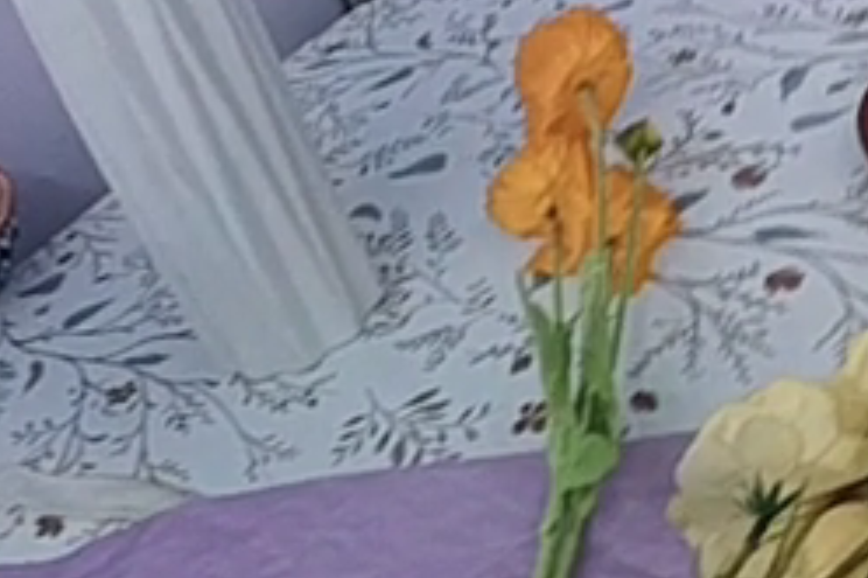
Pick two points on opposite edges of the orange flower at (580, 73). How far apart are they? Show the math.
True span ≈ 5.1 cm
Endpoints: (518, 87), (631, 63)
Apparent span = √((631 - 518)² + (87 - 63)²) = 116 px
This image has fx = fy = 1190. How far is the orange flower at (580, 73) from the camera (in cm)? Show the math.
Distance from the camera = focal length × true span / apparent span = 1190 × 5.1 / 116 = 52.3 cm
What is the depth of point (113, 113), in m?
0.401
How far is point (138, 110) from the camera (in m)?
0.398
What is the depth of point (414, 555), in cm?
37.9
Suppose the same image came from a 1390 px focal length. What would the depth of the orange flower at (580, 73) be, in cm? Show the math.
Distance from the camera = focal length × true span / apparent span = 1390 × 5.1 / 116 = 61.1 cm
